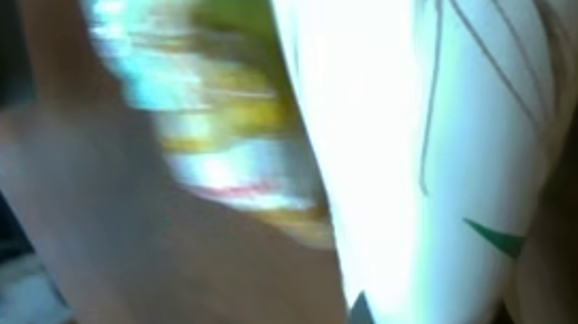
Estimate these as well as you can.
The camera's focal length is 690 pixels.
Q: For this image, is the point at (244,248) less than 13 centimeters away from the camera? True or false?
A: false
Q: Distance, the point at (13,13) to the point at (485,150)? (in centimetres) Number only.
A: 45.5
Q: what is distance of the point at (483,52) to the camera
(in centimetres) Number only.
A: 6.7
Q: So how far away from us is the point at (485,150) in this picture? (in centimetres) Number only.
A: 6.9
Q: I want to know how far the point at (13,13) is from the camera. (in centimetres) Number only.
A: 47.1
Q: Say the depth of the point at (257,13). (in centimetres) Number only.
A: 12.4
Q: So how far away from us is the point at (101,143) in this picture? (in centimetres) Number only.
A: 39.3
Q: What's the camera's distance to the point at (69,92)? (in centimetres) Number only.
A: 41.5
